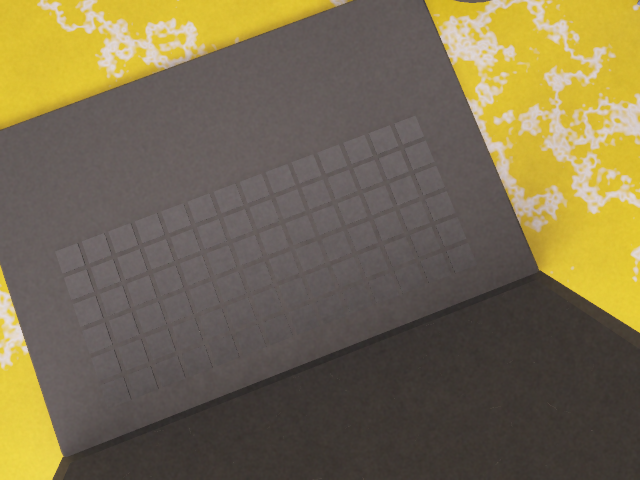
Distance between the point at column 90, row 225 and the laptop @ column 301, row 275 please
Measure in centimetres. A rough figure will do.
About 15 centimetres

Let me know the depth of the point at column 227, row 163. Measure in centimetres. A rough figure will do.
About 37 centimetres

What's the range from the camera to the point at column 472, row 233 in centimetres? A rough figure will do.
About 37 centimetres

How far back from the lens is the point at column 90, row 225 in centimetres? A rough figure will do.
About 37 centimetres

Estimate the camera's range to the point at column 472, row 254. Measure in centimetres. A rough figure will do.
About 36 centimetres

